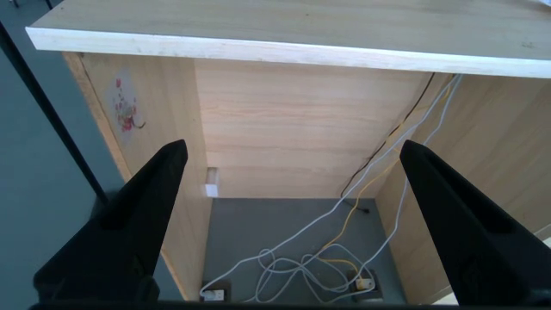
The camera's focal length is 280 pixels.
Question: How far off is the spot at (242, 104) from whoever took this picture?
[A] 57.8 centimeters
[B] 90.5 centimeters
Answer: [B] 90.5 centimeters

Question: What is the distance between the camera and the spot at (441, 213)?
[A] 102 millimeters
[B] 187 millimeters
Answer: [A] 102 millimeters

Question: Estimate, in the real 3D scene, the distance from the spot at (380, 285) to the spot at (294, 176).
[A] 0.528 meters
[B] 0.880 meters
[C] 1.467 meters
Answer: [A] 0.528 meters

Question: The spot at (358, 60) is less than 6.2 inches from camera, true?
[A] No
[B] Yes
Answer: [A] No

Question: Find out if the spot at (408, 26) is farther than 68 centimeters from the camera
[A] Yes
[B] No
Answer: [B] No

